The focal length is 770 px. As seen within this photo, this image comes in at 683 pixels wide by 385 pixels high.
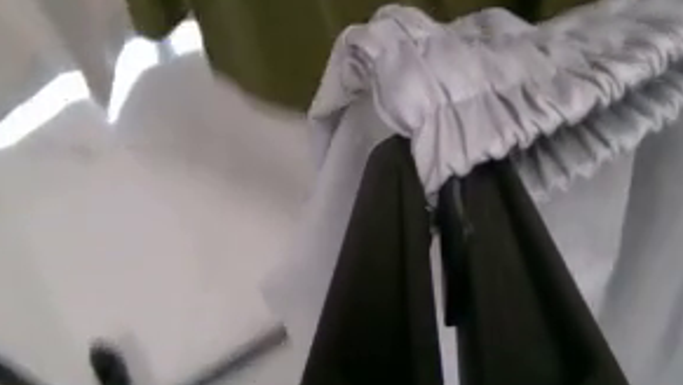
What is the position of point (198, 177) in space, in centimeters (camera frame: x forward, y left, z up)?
(124.2, 23.2, 2.6)

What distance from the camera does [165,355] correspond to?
1.089 metres

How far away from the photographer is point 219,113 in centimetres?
130.4

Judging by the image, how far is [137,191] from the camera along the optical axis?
124.6 cm

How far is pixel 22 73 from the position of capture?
49.88 inches

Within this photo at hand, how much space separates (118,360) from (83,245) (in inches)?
8.75

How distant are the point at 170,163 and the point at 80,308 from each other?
272 mm

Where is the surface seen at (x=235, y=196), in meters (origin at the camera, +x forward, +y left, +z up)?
(1.213, 0.167, -0.004)

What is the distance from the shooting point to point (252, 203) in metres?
1.199

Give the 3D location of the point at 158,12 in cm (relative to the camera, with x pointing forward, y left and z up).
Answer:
(66.9, 16.1, 15.9)

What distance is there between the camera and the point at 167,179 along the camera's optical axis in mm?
1248

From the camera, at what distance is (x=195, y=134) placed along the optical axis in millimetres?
1290

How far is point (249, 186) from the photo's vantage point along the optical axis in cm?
121.9

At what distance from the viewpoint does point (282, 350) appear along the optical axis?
3.488 feet
